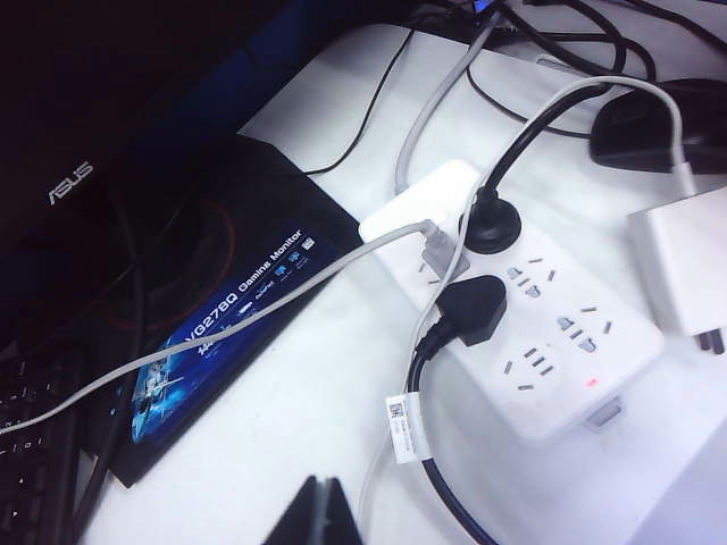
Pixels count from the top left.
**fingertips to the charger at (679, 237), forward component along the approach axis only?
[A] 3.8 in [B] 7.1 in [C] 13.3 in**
[B] 7.1 in

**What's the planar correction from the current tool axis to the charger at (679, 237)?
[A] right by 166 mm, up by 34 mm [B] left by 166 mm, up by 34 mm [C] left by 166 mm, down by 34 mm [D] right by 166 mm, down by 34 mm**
[D] right by 166 mm, down by 34 mm

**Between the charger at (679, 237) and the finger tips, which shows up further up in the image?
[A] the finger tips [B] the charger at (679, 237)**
[B] the charger at (679, 237)

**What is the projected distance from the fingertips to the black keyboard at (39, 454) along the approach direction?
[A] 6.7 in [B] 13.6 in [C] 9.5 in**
[A] 6.7 in

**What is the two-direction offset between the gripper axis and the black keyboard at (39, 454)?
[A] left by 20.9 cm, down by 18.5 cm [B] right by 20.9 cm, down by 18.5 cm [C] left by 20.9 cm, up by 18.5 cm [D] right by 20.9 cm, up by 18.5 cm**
[A] left by 20.9 cm, down by 18.5 cm

